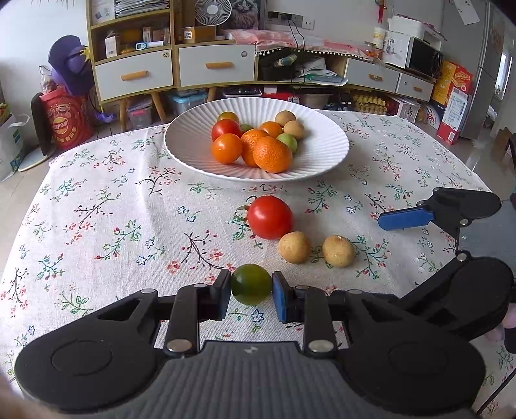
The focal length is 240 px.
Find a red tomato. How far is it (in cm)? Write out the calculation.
Location: (270, 217)
Edge pixels: (251, 229), (288, 205)
Size in pixels = √((288 - 251)² + (229 - 205)²) = 44 px
Physical size ≈ 3.4 cm
Depth = focal length · physical size / size in pixels = 240 · 3.4 / 44 = 18.5 cm
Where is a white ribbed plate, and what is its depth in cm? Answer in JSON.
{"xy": [326, 160], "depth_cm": 22.3}
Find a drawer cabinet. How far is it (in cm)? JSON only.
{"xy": [174, 67], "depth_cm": 86.6}
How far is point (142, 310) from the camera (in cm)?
7.7
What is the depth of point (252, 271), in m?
0.145
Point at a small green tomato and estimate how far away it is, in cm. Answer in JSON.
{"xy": [251, 288], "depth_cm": 14.1}
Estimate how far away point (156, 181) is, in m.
0.238
